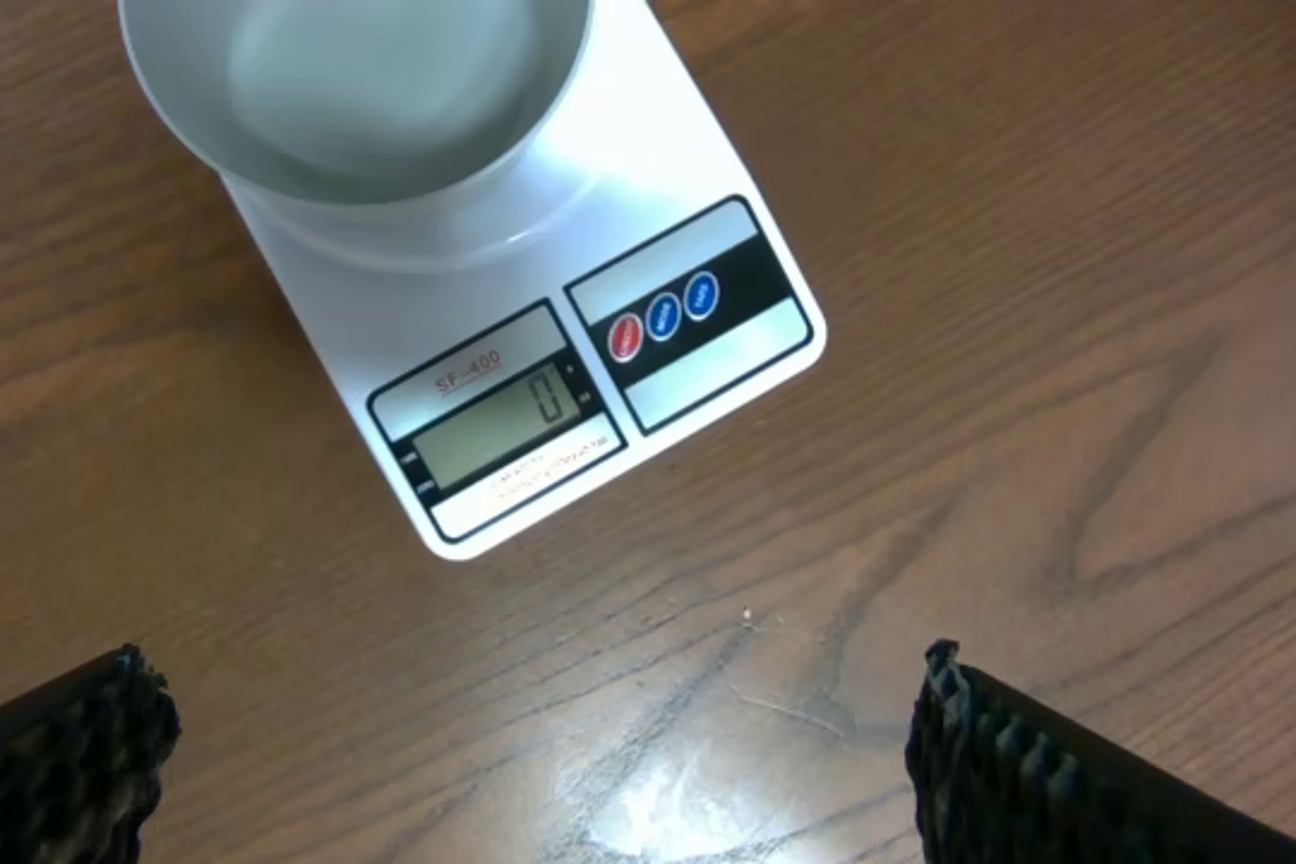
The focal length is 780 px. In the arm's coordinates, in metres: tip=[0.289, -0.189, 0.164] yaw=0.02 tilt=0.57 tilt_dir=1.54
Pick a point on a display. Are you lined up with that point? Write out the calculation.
Display: pixel (531, 406)
Where the gripper would land: (526, 588)
Offset right in the picture ~ 0.000 m
Offset up in the picture ~ 0.059 m
Picture right, in the arm's axes = (cos(yaw), sin(yaw)) = (cos(0.02), sin(0.02)) = (1.000, 0.020)
Picture up, in the arm's axes = (-sin(yaw), cos(yaw)) = (-0.020, 1.000)
Move = offset right * picture right + offset up * picture up = 0.000 * (1.000, 0.020) + 0.059 * (-0.020, 1.000) = (-0.001, 0.059) m
Target = tip + move = (0.289, -0.189) + (-0.001, 0.059) = (0.288, -0.130) m
Distance to move = sqrt((-0.001)**2 + 0.059**2) = 0.059 m
Lined up (within 0.02 m)? 0.059 >= 0.02, so no
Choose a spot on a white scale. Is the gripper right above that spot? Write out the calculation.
White scale: pixel (543, 332)
Where the gripper would land: (526, 588)
Offset right in the picture ~ 0.004 m
Offset up in the picture ~ 0.083 m
Picture right, in the arm's axes = (cos(yaw), sin(yaw)) = (cos(0.02), sin(0.02)) = (1.000, 0.020)
Picture up, in the arm's axes = (-sin(yaw), cos(yaw)) = (-0.020, 1.000)
Move = offset right * picture right + offset up * picture up = 0.004 * (1.000, 0.020) + 0.083 * (-0.020, 1.000) = (0.002, 0.083) m
Target = tip + move = (0.289, -0.189) + (0.002, 0.083) = (0.291, -0.106) m
Distance to move = sqrt(0.002**2 + 0.083**2) = 0.083 m
Lined up (within 0.02 m)? 0.083 >= 0.02, so no
